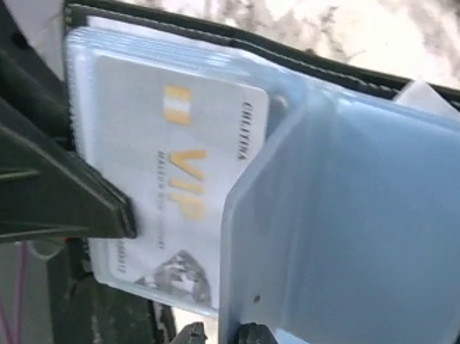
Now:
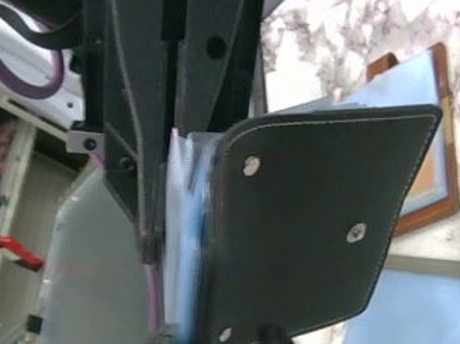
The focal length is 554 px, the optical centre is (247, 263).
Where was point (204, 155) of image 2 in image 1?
moved
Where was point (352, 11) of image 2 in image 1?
[212, 1]
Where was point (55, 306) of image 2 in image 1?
out of view
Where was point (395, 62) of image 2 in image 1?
hidden
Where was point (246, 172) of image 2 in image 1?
moved
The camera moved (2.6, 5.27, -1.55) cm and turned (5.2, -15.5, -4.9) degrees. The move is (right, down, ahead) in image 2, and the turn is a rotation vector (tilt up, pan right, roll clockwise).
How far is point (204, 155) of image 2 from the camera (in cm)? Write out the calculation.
Match in image 1: it moved, so can't triangulate
Depth by eye: about 15.5 cm
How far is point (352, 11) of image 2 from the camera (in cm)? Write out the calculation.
Match in image 1: (212, 1)
Lens distortion: small
Without the rotation = (212, 1) rotated by (-5.2, 15.5, 4.9) degrees = (382, 59)
Disparity in y = 59 - 11 = 48 px
Pixels from centre = 59 - 263 = -204 px
Depth = (focal length * move down - pixels from centre * move ahead) / disparity = (554 * 5.27 - (-204) * (-1.55)) / 48 = (2919.58 - 316.2) / 48 = 2603.38 / 48 = 54.2 cm
